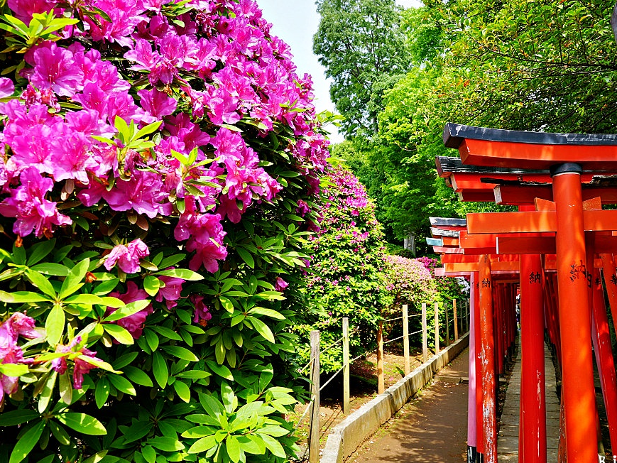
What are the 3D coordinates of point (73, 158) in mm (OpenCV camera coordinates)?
(-632, -197, 1387)

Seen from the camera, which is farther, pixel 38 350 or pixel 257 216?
pixel 257 216

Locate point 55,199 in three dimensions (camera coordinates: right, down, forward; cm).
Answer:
(-72, -9, 147)

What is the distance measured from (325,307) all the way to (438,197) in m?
9.49

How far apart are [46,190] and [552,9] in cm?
569

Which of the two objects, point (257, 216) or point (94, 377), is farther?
point (257, 216)

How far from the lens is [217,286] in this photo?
1.92 m

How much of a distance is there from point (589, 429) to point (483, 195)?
177 cm

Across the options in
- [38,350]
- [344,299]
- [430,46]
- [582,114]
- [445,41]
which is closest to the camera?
[38,350]

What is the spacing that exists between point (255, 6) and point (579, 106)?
5339 mm

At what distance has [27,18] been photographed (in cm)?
154

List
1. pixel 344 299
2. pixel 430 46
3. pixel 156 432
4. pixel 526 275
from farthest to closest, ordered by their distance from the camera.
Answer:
pixel 430 46 > pixel 344 299 > pixel 526 275 > pixel 156 432

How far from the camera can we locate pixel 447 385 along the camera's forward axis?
11958mm

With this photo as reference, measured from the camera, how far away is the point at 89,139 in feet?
4.63

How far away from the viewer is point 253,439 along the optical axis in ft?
5.73

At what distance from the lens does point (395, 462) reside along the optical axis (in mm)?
6955

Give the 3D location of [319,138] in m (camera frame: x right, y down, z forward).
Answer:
(0.06, -0.47, 2.51)

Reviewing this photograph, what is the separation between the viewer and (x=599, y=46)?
17.1ft

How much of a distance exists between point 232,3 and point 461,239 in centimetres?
300

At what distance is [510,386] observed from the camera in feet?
40.8

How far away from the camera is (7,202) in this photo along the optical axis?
4.41 ft

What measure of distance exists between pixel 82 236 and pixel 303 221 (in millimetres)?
1174

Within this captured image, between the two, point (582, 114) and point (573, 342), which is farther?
point (582, 114)
